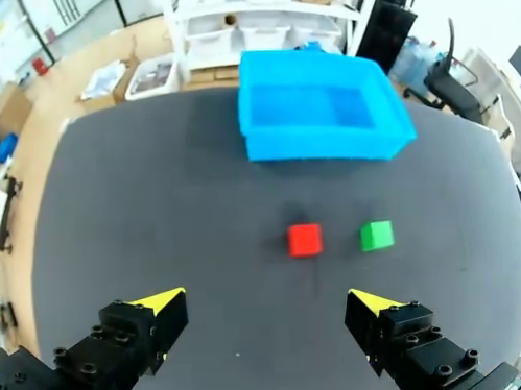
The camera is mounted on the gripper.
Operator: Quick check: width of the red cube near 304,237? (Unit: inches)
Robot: 1.4 inches
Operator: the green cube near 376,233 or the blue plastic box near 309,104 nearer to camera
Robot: It's the green cube.
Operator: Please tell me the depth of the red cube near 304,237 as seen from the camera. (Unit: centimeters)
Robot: It's about 23.2 centimeters away.
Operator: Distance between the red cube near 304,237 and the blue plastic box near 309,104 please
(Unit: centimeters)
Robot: Close to 22.1 centimeters.
